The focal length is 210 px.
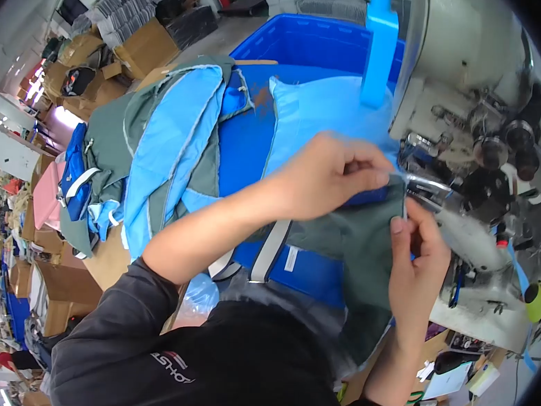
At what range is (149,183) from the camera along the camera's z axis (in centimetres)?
42.9

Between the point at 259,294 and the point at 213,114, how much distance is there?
1.423 ft

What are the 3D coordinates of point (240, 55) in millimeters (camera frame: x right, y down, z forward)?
(-135, -752, 884)

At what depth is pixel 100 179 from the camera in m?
0.402

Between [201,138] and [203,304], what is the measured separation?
808 millimetres

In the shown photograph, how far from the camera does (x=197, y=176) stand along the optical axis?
1.545ft

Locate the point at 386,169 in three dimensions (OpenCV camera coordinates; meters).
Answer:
(0.115, -0.034, 0.186)

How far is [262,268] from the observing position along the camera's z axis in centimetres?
38.1

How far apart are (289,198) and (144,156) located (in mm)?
412

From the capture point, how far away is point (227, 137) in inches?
20.10

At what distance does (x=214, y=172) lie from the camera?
0.482 metres

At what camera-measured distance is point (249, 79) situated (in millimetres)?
564

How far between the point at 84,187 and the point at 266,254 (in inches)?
19.62

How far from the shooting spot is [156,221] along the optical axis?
0.436 meters

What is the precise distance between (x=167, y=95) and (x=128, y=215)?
12.48 inches

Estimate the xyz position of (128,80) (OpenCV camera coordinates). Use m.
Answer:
(-1.645, -1.489, 1.788)

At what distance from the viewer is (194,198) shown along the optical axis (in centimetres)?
46.3
